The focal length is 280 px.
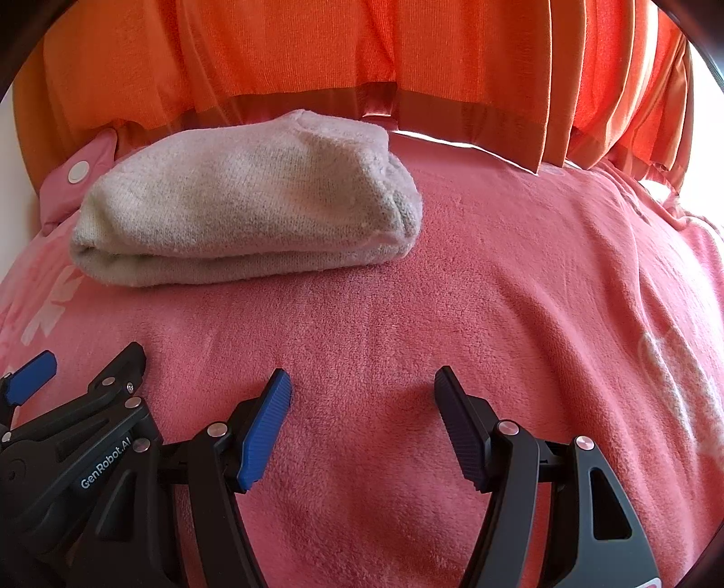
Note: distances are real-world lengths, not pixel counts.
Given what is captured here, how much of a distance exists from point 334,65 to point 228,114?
0.684ft

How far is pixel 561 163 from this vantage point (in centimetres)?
38.2

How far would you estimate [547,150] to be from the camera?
381 mm

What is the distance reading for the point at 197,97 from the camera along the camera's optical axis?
321 millimetres

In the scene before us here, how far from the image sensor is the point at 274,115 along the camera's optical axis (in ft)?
1.380

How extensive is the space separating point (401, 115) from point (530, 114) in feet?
0.726

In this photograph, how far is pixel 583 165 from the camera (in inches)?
16.73

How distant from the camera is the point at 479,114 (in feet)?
1.161

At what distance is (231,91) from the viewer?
34.4cm

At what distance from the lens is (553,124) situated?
334 mm

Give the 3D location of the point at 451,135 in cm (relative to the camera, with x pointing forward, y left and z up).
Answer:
(40.8, -15.4, 29.2)

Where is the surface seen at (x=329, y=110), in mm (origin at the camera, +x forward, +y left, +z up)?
(422, 63, 352)

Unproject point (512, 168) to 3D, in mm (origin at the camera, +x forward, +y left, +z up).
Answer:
(358, -234, 210)

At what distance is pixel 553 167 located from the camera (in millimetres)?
389

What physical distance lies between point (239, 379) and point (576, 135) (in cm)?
72.9
